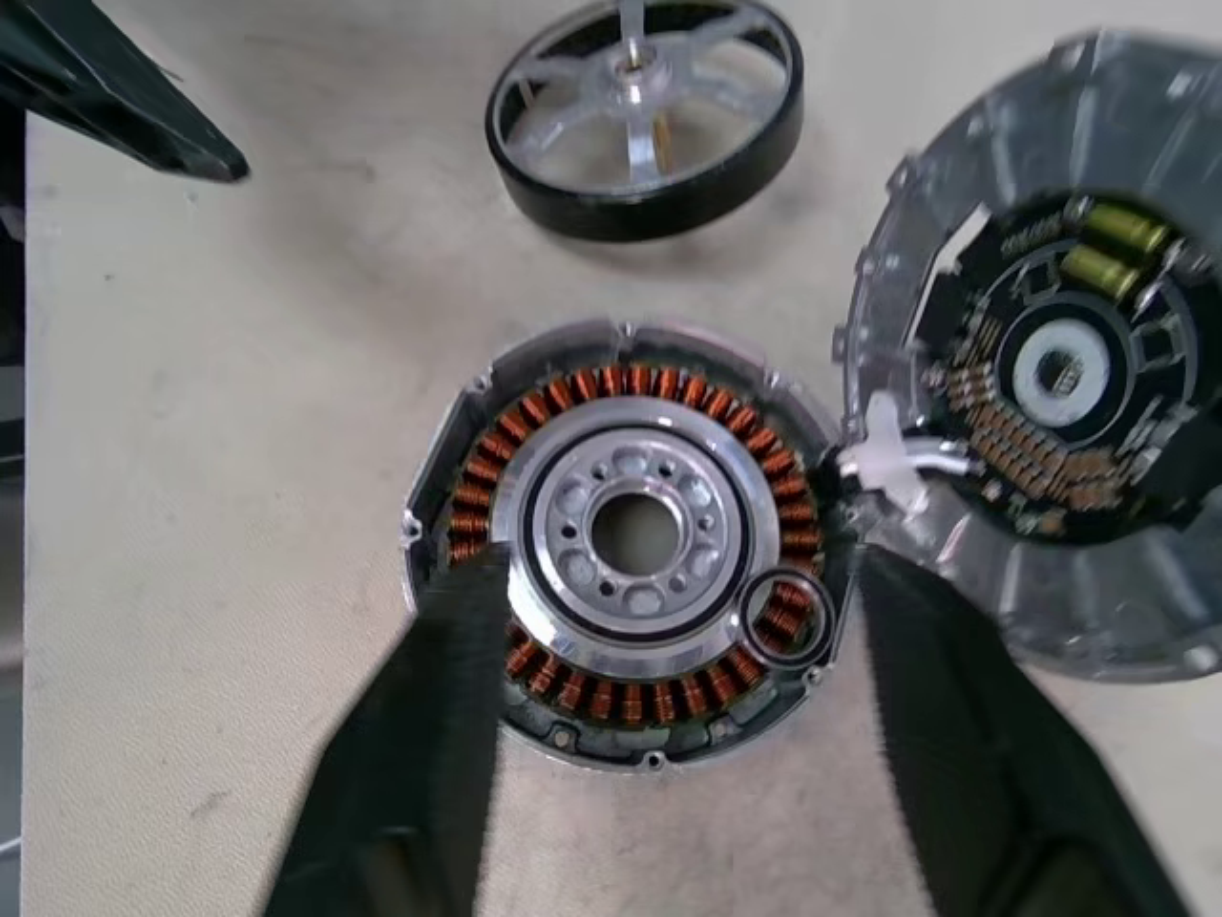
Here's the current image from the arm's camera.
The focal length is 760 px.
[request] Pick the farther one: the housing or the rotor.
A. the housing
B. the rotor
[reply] B. the rotor
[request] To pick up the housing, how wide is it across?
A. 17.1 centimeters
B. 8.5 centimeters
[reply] B. 8.5 centimeters
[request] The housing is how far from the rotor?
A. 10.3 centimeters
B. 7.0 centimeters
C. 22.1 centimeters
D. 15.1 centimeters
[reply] A. 10.3 centimeters
